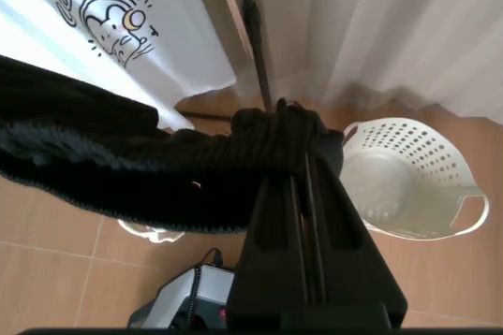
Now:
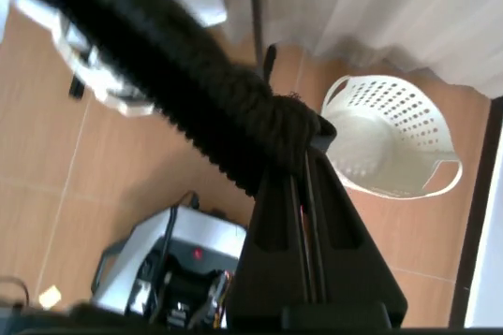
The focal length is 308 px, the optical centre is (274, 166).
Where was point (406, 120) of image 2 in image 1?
[422, 157]
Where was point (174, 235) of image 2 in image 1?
[200, 295]
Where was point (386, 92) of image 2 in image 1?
[397, 132]
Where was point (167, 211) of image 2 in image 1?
[191, 270]
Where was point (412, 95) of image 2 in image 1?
[424, 133]
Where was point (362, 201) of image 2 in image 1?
[387, 245]
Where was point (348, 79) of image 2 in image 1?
[358, 125]
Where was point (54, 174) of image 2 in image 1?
[83, 241]
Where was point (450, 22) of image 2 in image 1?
[450, 62]
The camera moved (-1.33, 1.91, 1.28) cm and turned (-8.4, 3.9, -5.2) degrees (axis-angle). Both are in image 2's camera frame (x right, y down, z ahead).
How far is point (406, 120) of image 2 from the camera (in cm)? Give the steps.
Same point in image 1: (422, 157)
Lens distortion: small
With the camera's turn undone = (422, 157) rotated by (8.4, -3.9, 5.2) degrees = (401, 125)
Parallax in x = 401 - 406 = -5 px, too small to triangulate
Depth by eye ~ 113.3 cm
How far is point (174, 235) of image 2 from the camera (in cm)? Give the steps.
Same point in image 1: (200, 295)
Lens distortion: small
With the camera's turn undone = (200, 295) rotated by (8.4, -3.9, 5.2) degrees = (172, 239)
Parallax in y = 239 - 235 = 4 px, too small to triangulate
Depth by eye ~ 96.7 cm
